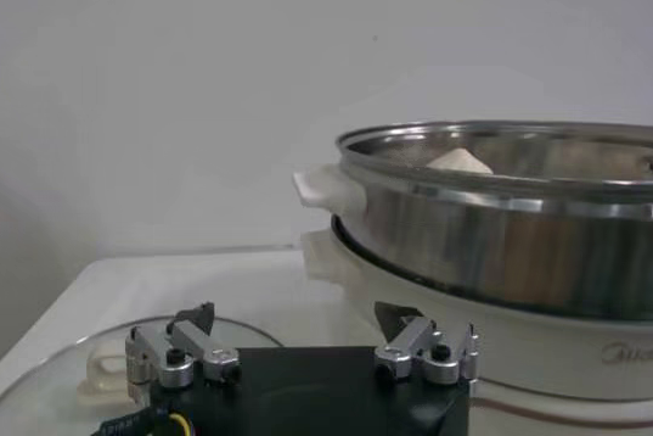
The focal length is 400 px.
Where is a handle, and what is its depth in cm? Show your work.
Pixel: (328, 190)
Endpoints: (297, 190), (364, 190)
Size in pixels = 364 - 297 = 67 px
Real size ~ 4.9 cm
Depth = focal length * real size / size in pixels = 400 * 4.9 / 67 = 29.3 cm
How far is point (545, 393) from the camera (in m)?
0.23
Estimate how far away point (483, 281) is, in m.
0.22
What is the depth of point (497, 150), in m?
0.42
